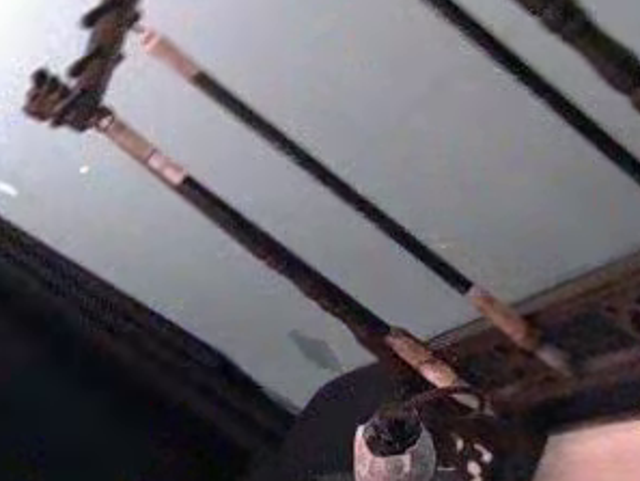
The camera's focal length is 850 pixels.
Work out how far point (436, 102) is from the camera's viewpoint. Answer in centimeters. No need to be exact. Depth: 57 centimeters.
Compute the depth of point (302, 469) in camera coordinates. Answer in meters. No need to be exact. Close to 0.93 meters.
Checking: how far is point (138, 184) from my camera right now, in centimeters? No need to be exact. It's about 87 centimeters away.
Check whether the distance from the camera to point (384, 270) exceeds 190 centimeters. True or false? False.
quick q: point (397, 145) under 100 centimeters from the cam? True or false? True.
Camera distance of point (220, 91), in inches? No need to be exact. Roughly 14 inches from the viewpoint.
